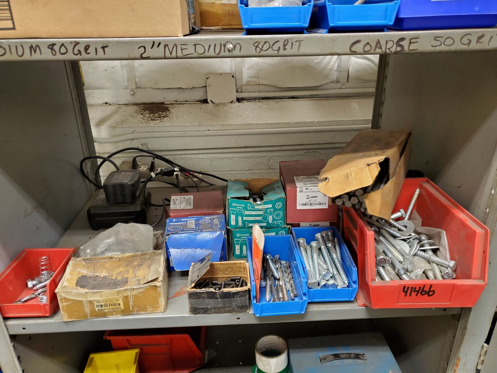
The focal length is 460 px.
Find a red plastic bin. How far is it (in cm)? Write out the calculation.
Location: (459, 249)
Edge pixels: (357, 263), (488, 245)
Size in the image = sqrt((488 - 357)**2 + (263 - 245)**2) = 132 px
Real size ~ 23.6 cm
Depth = focal length * real size / size in the image = 460 * 23.6 / 132 = 82.2 cm
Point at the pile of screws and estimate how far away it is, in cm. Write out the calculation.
Location: (406, 249)
Edge pixels: (366, 216), (451, 279)
Size in the image = sqrt((451 - 366)**2 + (279 - 216)**2) = 106 px
Real size ~ 20.4 cm
Depth = focal length * real size / size in the image = 460 * 20.4 / 106 = 88.5 cm
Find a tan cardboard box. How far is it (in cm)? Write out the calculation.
Location: (114, 286)
Edge pixels: (57, 295), (166, 278)
Size in the image = sqrt((166 - 57)**2 + (295 - 278)**2) = 110 px
Real size ~ 20.2 cm
Depth = focal length * real size / size in the image = 460 * 20.2 / 110 = 84.5 cm
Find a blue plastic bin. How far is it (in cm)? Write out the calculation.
Location: (297, 271)
Edge pixels: (278, 236), (282, 314)
Size in the image = sqrt((282 - 278)**2 + (314 - 236)**2) = 78 px
Real size ~ 14.9 cm
Depth = focal length * real size / size in the image = 460 * 14.9 / 78 = 87.9 cm
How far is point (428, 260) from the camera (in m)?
0.883
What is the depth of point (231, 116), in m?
1.356
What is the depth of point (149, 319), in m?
0.853
